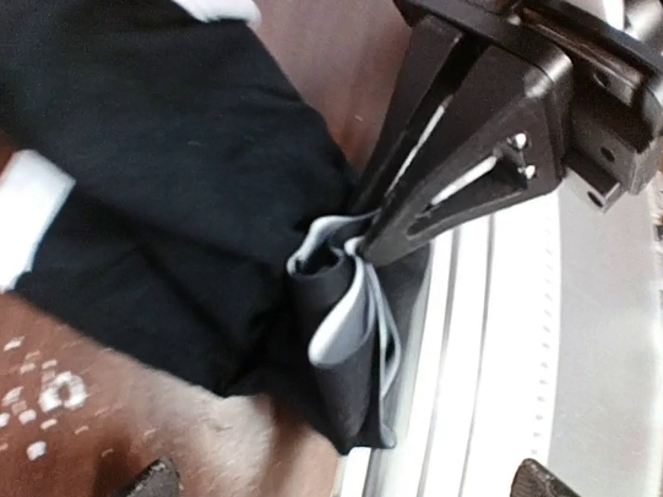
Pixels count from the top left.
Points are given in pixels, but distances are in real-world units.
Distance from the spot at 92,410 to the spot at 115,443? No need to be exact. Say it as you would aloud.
Twelve millimetres
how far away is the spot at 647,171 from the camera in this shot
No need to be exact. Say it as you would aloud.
One hundred seven millimetres
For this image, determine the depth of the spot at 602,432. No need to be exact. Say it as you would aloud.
Two hundred seventy-four millimetres
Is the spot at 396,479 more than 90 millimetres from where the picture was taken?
Yes
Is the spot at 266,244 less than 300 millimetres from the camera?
Yes
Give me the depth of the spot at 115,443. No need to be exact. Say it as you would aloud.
One hundred millimetres
